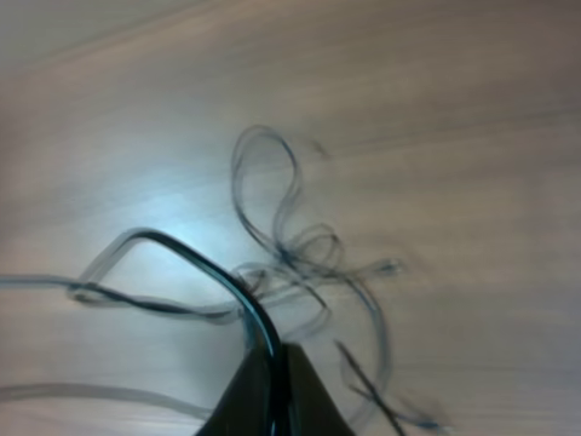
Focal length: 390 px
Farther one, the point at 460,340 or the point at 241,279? the point at 241,279
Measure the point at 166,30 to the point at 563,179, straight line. 19.8 in
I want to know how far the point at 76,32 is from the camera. 21.6 in
